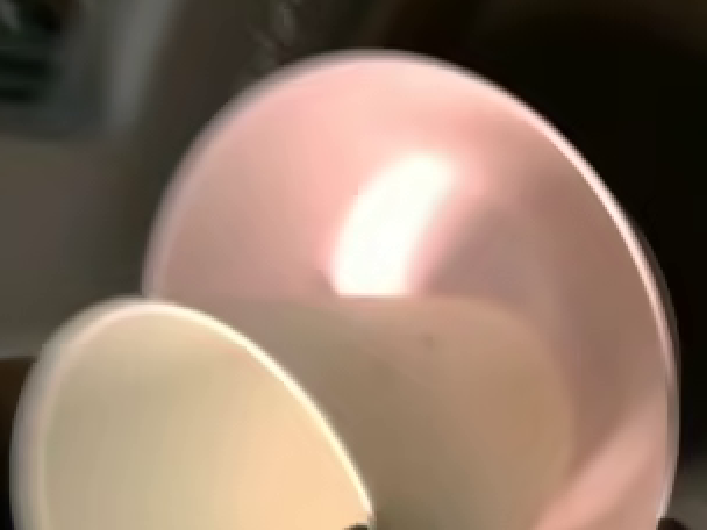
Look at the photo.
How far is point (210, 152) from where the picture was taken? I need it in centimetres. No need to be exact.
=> 16 cm
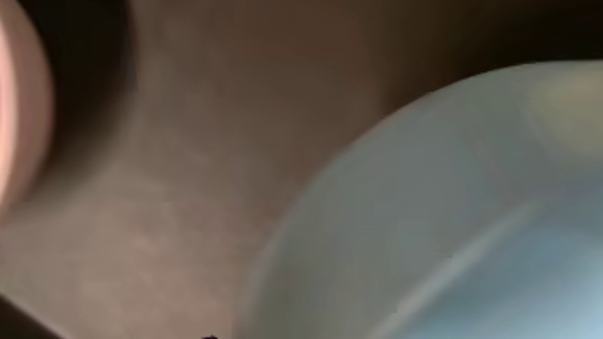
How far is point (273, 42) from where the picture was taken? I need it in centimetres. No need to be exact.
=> 18 cm
